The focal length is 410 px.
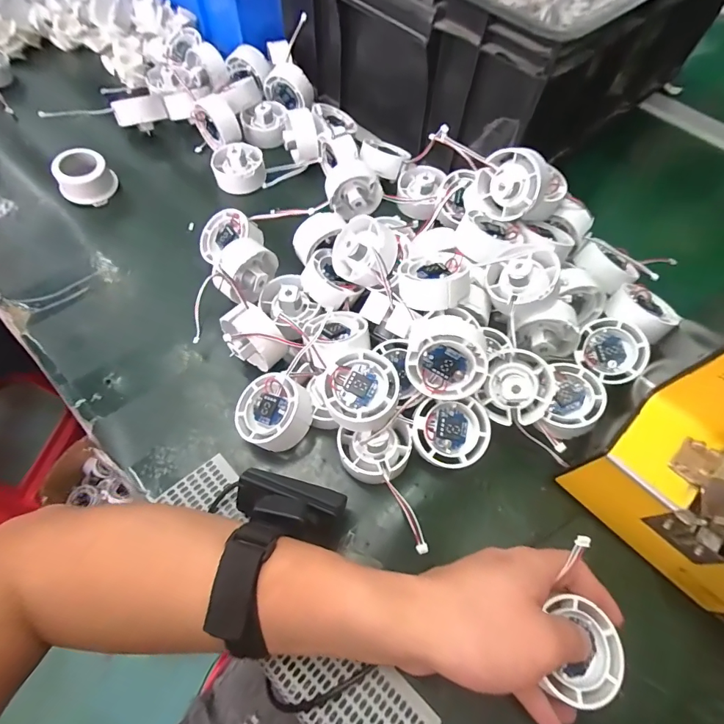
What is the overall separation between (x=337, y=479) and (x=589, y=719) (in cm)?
21.1

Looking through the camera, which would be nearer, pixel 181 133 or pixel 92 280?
pixel 92 280

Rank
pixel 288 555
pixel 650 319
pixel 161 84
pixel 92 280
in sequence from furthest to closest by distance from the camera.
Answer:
1. pixel 161 84
2. pixel 92 280
3. pixel 650 319
4. pixel 288 555

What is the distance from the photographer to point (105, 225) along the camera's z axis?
1.391 feet

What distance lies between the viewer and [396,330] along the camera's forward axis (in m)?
0.327

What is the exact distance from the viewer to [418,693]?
0.824 feet

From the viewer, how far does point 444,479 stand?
1.021 feet

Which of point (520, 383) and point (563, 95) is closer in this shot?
point (520, 383)

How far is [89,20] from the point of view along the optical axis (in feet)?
1.789

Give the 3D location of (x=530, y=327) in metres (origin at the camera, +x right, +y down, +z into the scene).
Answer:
(0.139, -0.028, 0.341)

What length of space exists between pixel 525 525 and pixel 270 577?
0.616 ft

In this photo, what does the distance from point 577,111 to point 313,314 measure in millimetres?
355

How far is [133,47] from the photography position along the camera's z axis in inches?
20.79

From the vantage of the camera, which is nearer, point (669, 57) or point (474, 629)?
point (474, 629)

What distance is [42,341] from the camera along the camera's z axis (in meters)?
0.350

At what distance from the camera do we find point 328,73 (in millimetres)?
500

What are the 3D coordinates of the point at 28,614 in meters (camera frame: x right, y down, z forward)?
(-0.170, 0.128, 0.211)

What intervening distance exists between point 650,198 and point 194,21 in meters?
1.004

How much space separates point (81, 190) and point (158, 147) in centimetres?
15.0

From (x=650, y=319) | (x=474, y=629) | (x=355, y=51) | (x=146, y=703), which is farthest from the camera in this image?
(x=146, y=703)

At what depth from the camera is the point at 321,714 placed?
244 millimetres

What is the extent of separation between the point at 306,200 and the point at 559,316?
31.0cm

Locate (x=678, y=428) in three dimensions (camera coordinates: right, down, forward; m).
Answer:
(0.193, 0.041, 0.253)
